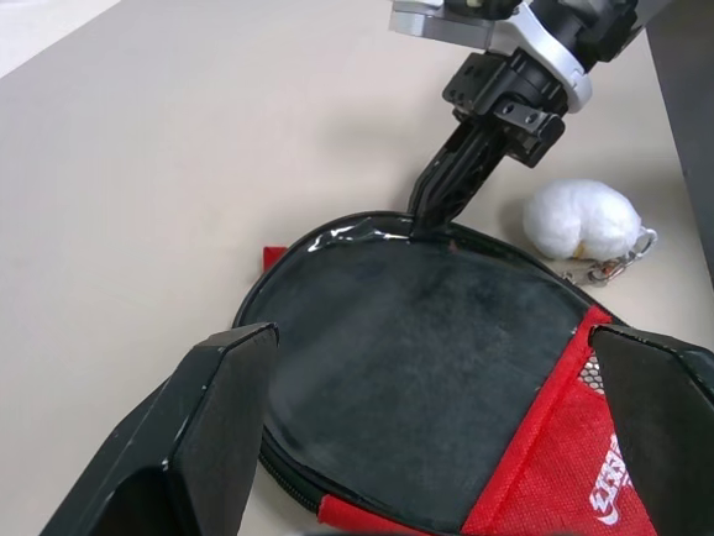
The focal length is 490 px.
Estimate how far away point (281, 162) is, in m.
0.332
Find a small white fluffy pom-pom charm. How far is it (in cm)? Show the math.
Position in the image: (581, 219)
Edges: (523, 216), (641, 223)
Apparent span = √((641 − 523)² + (223 − 216)²) = 118 px
Actual span ≈ 6.3 cm
Depth = focal length × actual span ÷ apparent span = 490 × 6.3 ÷ 118 = 26.2 cm
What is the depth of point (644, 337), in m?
0.087
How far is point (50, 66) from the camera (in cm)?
41.7
